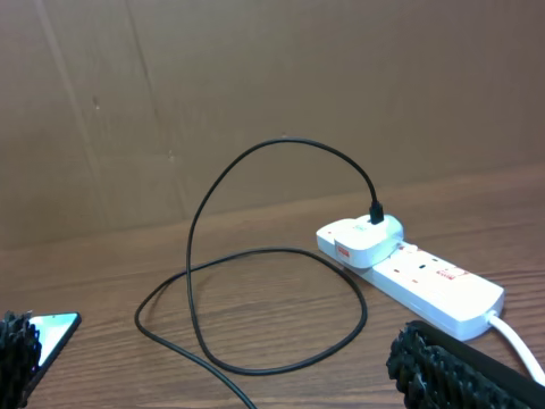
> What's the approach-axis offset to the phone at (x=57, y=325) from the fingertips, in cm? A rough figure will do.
About 27 cm
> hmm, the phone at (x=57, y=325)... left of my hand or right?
Left
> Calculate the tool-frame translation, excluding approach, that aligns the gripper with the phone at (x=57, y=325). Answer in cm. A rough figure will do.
20 cm to the left and 25 cm down
